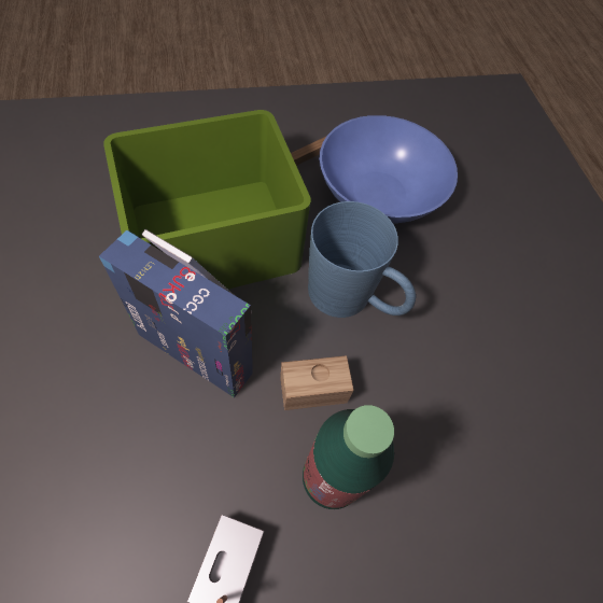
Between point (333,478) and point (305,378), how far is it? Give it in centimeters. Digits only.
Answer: 13.4
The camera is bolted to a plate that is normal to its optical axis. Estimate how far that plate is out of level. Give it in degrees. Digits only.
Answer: 30
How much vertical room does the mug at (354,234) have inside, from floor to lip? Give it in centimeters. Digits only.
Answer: 10.2
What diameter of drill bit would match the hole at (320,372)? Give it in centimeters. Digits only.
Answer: 1.8
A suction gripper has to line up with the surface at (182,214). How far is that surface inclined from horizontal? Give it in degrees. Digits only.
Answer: 0
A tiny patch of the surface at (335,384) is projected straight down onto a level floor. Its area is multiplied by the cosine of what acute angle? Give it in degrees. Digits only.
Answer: 0
